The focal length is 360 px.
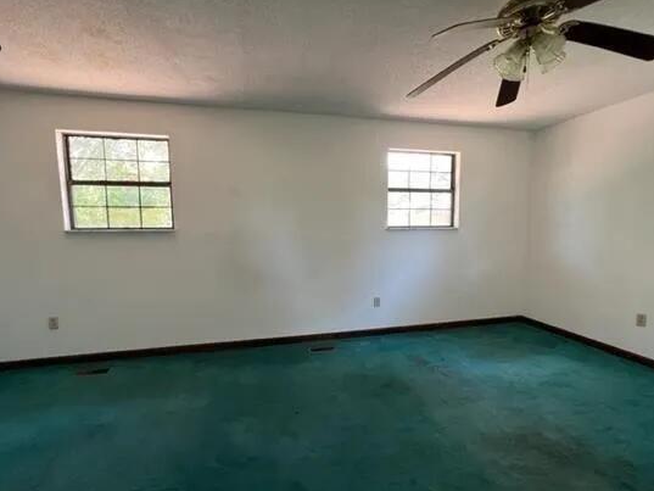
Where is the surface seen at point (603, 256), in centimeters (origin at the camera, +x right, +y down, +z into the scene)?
(288, 12, 366)

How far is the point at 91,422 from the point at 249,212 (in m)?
2.21

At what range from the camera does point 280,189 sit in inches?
150

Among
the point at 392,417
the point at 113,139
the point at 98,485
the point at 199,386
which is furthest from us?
the point at 113,139

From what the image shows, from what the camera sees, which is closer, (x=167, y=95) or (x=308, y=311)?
(x=167, y=95)

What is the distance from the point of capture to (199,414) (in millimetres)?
2465

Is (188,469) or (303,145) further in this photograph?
(303,145)

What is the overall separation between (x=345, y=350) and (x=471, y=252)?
206 centimetres

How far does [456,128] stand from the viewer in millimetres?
4306

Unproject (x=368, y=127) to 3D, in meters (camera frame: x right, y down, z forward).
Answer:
(0.47, -1.31, 4.02)

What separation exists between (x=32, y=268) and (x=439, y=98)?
407cm

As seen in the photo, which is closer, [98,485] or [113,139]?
[98,485]

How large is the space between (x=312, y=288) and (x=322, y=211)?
860mm

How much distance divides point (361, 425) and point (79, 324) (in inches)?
114

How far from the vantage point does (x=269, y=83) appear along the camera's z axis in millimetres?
2994

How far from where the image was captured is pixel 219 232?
12.2 feet

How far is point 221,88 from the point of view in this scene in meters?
3.11

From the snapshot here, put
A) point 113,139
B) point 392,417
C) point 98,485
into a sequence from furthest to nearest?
point 113,139 > point 392,417 > point 98,485

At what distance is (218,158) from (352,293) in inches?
80.3

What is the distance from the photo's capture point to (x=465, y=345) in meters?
3.78

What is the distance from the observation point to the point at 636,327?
332cm

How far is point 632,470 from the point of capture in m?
1.82

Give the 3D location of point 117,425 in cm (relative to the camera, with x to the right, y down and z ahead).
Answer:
(-139, 120, 234)
